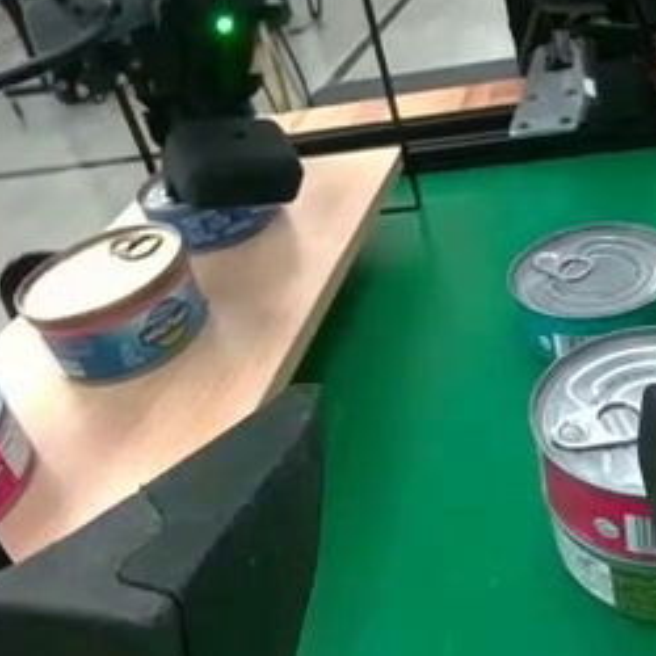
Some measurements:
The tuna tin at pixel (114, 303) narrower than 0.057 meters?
No

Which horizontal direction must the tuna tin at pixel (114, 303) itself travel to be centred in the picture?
right

